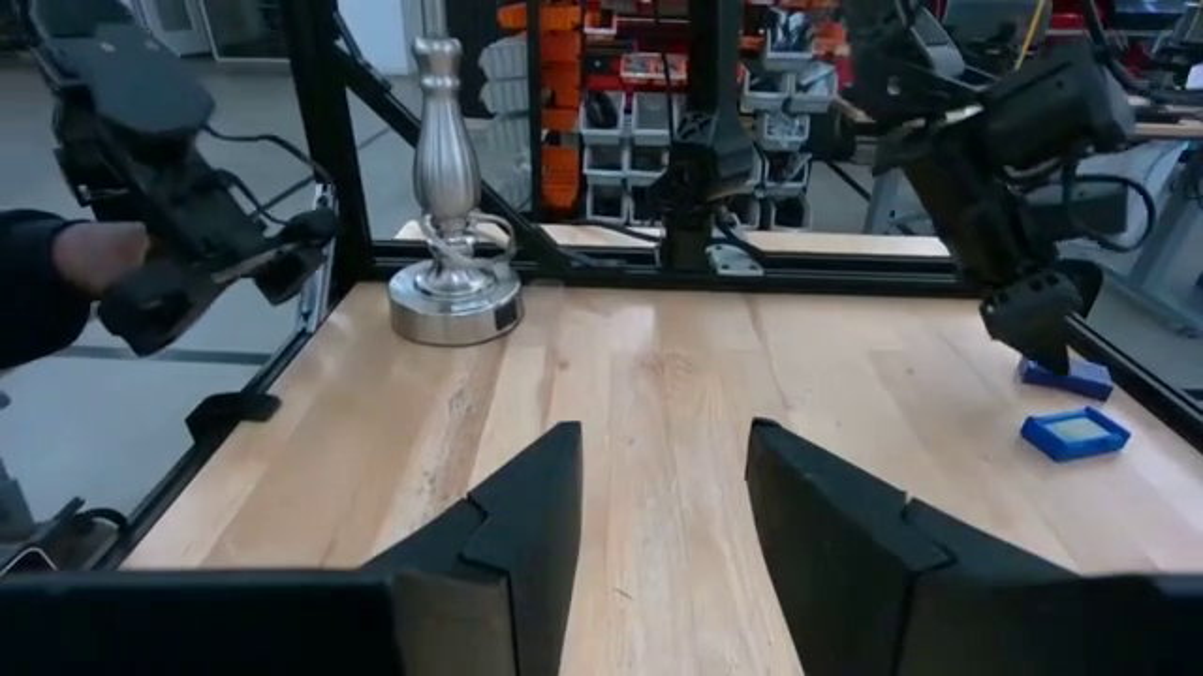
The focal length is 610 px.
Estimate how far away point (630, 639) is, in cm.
30.7
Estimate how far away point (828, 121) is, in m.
1.997
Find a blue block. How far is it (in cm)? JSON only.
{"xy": [1076, 434], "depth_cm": 43.3}
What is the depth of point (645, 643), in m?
0.306
